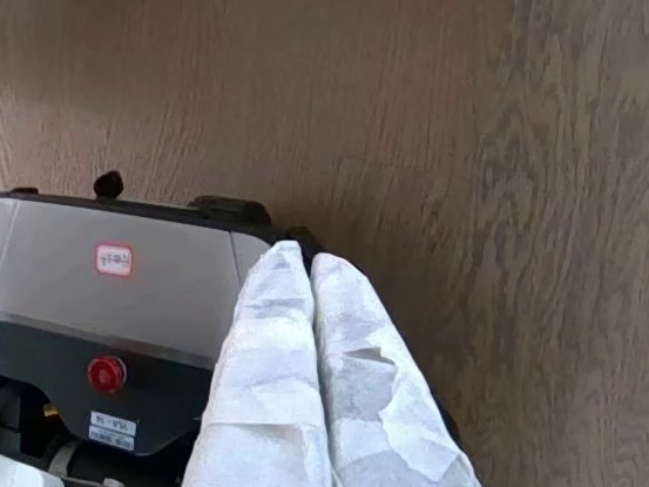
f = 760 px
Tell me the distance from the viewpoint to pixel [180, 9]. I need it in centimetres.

From the viewpoint of this photo, pixel [180, 9] is 78.7 cm away.

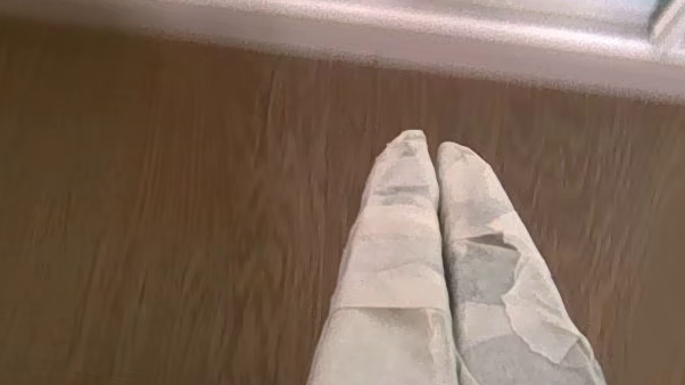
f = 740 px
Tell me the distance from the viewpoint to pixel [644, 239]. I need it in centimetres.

From the viewpoint of this photo, pixel [644, 239] is 71.5 cm away.

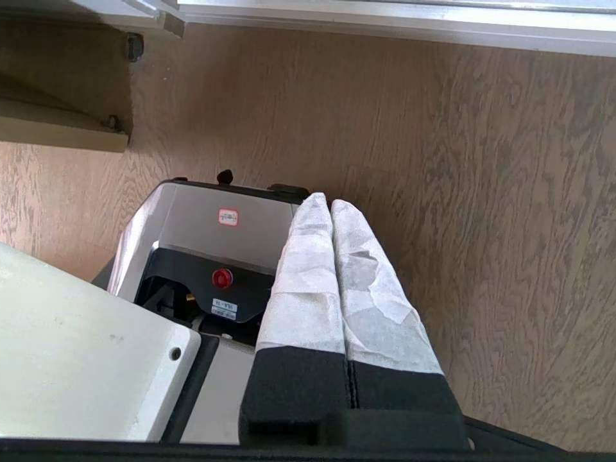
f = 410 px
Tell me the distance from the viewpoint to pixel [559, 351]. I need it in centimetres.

From the viewpoint of this photo, pixel [559, 351] is 64.6 cm away.

